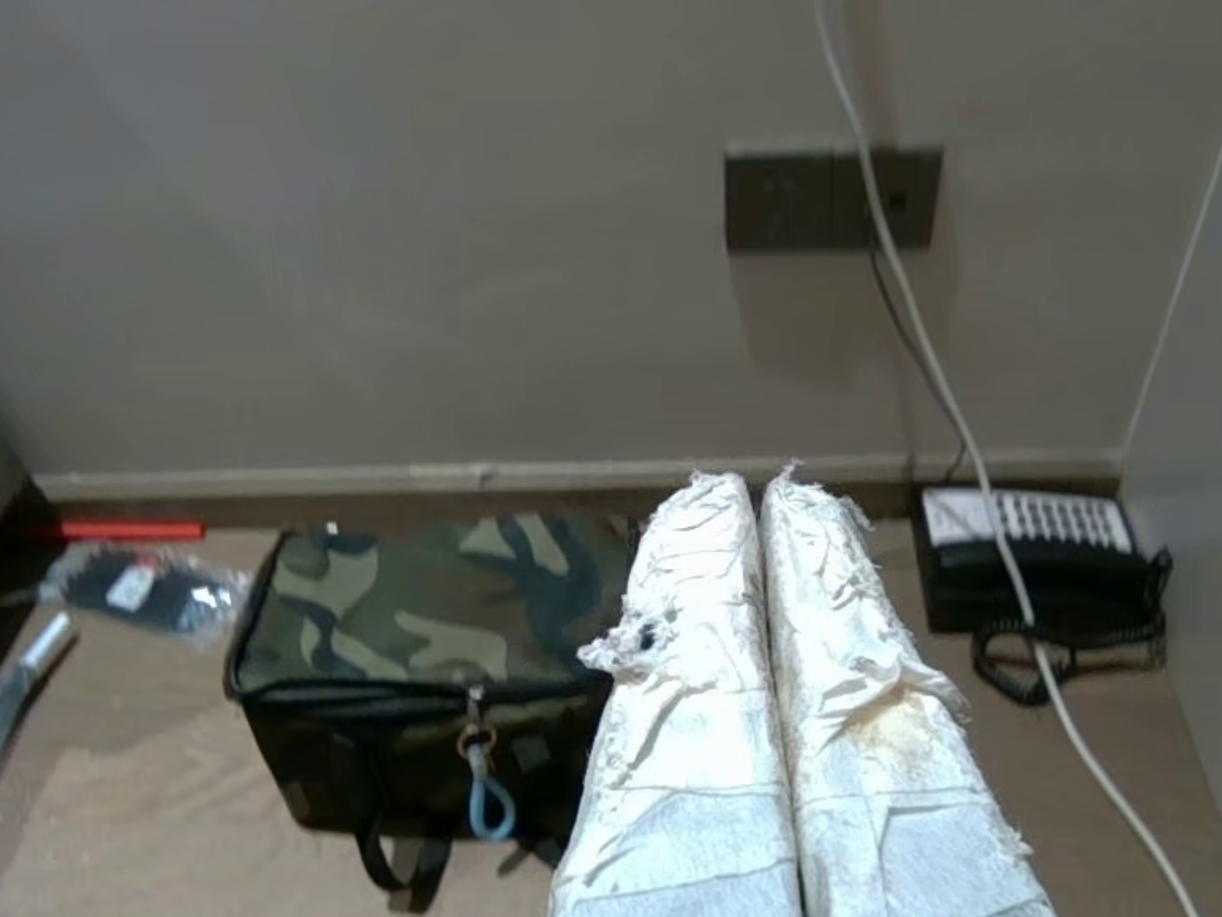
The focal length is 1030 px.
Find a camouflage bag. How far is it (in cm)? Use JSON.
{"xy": [419, 698], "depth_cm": 75.2}
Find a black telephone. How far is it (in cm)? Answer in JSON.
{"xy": [1094, 579], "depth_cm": 93.5}
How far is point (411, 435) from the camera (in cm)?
104.7
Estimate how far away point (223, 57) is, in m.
0.778
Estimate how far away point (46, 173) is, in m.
0.848
